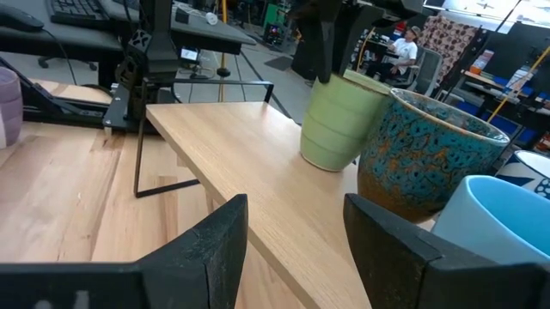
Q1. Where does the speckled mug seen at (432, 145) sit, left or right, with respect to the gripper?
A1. Right

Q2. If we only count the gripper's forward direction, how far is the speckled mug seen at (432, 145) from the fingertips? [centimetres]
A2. 9.9 cm

